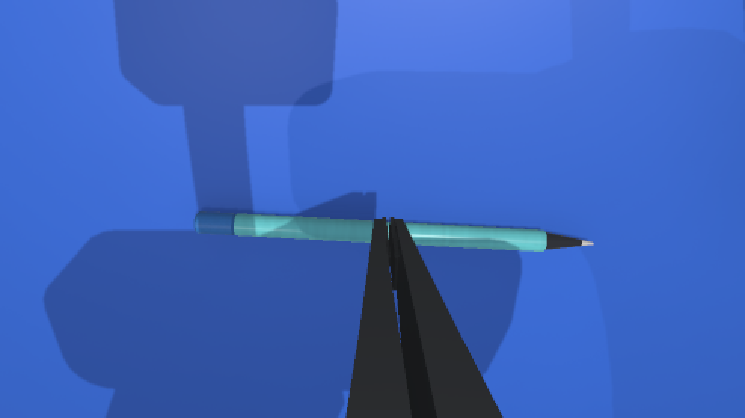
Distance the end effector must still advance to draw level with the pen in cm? roughly 2.5 cm
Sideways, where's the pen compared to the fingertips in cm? left 0.6 cm
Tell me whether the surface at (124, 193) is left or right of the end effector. left
